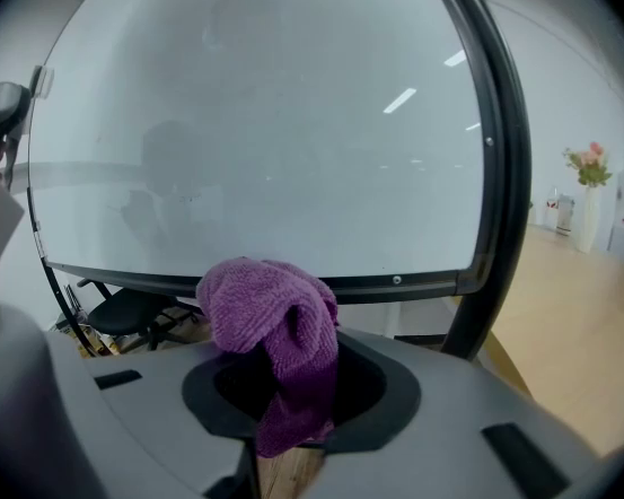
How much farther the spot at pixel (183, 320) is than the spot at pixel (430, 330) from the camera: 0.25 metres.
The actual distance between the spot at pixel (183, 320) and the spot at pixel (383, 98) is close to 1.56 metres.
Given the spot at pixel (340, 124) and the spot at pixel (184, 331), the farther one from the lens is the spot at pixel (184, 331).
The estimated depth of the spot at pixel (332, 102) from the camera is 0.28 metres.
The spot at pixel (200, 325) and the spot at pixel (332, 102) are 1.39 metres apart.
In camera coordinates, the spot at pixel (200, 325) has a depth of 1.01 metres.
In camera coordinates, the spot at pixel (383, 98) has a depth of 0.27 metres.
